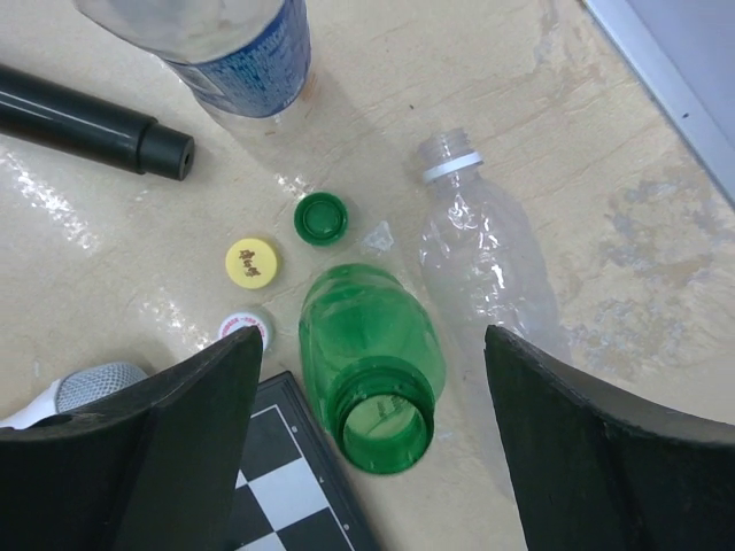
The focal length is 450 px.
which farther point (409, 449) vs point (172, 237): point (172, 237)
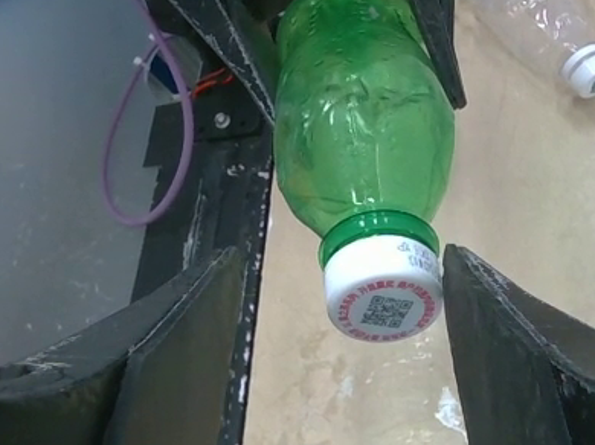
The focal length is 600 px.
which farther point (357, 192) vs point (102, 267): point (102, 267)
